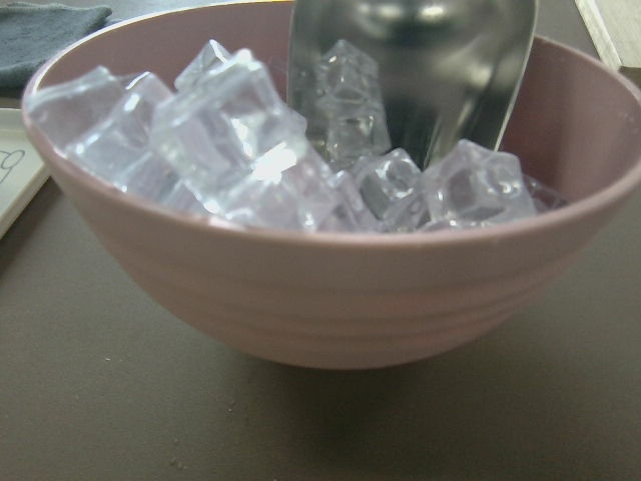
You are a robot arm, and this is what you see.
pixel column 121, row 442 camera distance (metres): 0.186
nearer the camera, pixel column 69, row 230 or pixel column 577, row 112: pixel column 577, row 112
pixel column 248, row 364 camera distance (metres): 0.203
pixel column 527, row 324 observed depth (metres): 0.207
